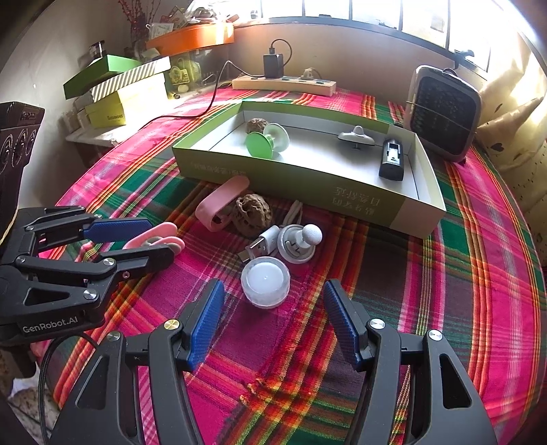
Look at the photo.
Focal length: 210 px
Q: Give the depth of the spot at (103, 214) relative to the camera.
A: about 17.8 cm
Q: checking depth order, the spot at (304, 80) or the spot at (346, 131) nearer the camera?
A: the spot at (346, 131)
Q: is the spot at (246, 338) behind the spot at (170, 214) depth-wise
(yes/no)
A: no
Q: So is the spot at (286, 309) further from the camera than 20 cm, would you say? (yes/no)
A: no
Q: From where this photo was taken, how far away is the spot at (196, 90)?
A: about 49.0 cm
